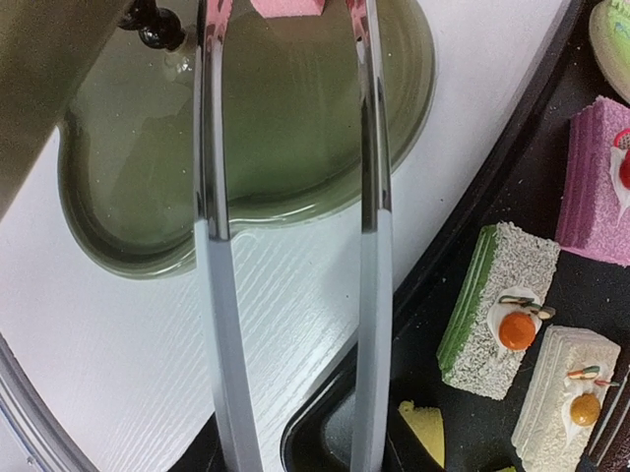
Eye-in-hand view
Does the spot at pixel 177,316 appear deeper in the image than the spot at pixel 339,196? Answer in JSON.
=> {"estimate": true}
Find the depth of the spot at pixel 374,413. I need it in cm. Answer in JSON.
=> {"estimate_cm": 6.6}
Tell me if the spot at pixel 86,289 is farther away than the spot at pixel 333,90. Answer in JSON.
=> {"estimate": true}
